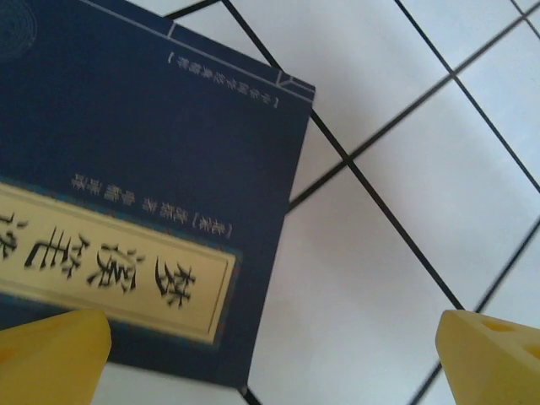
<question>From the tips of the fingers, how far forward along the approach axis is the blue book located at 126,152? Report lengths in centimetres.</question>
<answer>4.9 cm</answer>
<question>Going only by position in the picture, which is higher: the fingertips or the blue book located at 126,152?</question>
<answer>the blue book located at 126,152</answer>
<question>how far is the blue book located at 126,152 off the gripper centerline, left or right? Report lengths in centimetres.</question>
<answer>left: 5.4 cm</answer>
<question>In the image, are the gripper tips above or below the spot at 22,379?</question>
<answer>above</answer>
